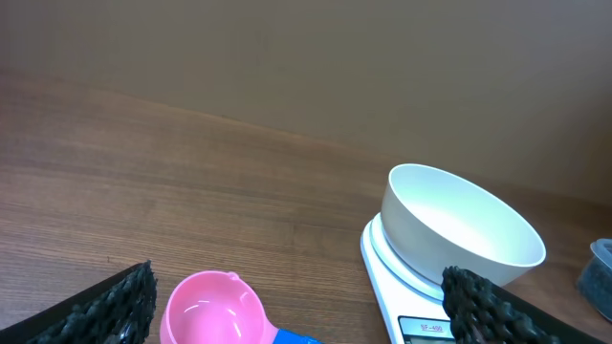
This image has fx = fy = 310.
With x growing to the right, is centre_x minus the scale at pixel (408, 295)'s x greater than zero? no
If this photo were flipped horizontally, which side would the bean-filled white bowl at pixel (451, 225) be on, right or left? left
